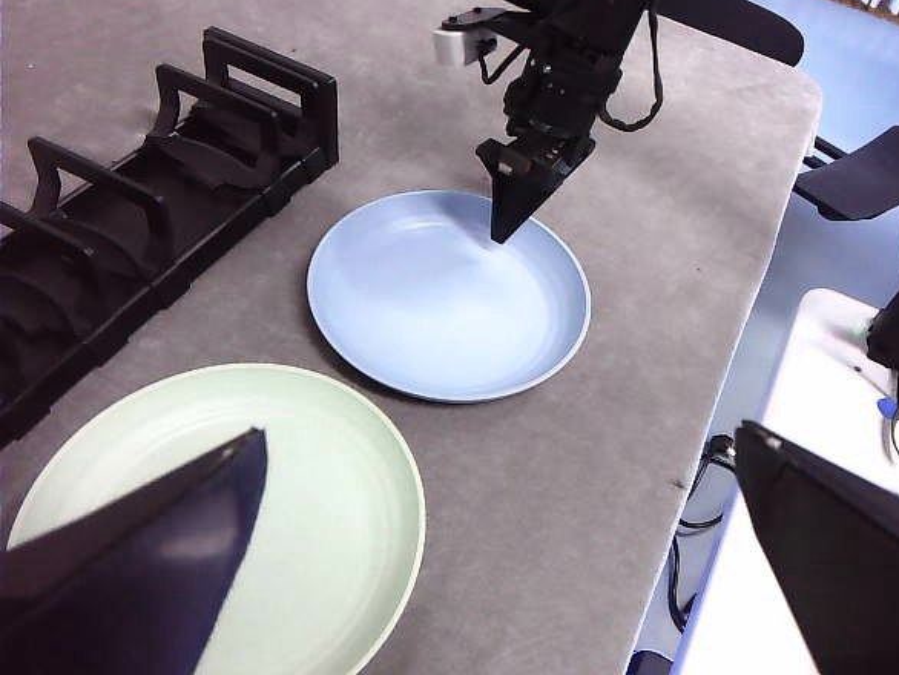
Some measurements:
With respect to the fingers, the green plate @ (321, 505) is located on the left.
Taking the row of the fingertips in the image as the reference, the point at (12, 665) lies below it.
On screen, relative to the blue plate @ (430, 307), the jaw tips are lower.
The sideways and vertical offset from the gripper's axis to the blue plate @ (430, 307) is 5.3 cm to the left and 10.5 cm down.
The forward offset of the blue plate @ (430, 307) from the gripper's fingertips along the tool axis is 36.0 cm.
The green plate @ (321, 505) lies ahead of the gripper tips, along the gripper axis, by 21.5 cm.
